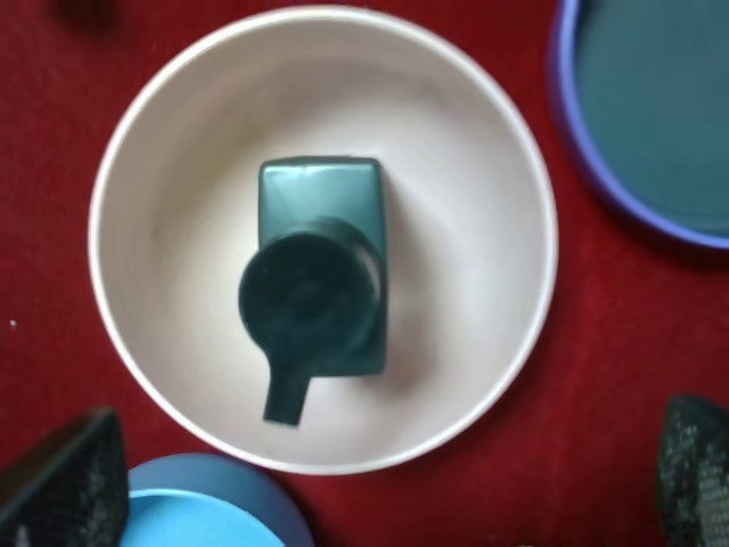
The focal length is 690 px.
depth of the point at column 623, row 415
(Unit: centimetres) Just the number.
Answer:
30.4
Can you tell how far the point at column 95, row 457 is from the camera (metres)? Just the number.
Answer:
0.114
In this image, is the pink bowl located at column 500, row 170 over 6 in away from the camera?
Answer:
Yes.
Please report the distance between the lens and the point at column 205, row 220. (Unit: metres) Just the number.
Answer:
0.275
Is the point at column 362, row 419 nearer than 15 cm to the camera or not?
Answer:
No.
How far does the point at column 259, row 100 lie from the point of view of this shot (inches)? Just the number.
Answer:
10.0
